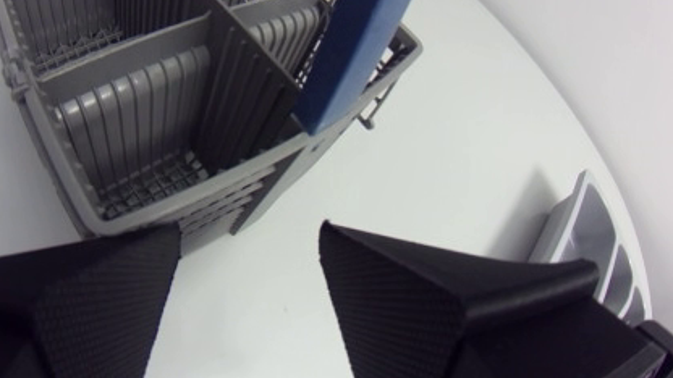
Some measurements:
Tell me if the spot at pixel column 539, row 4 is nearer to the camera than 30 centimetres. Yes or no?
no
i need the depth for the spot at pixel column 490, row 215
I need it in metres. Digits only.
0.311
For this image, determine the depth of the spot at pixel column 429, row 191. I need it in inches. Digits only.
11.3
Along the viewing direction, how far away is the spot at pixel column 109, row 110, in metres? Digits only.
0.110
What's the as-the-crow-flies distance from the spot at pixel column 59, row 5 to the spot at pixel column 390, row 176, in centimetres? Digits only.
25.1
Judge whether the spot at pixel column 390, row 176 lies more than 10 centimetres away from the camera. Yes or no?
yes
